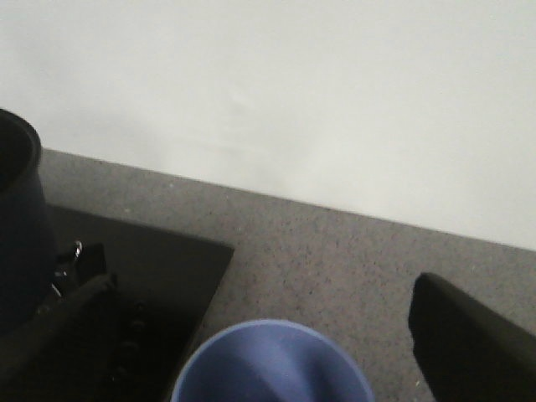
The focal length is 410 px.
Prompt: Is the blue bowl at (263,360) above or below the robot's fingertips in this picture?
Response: below

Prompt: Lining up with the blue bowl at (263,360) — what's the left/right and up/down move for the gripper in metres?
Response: left 0.004 and down 0.081

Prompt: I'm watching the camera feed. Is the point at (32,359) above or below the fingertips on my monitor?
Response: below

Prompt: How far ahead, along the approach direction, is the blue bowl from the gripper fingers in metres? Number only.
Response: 0.066

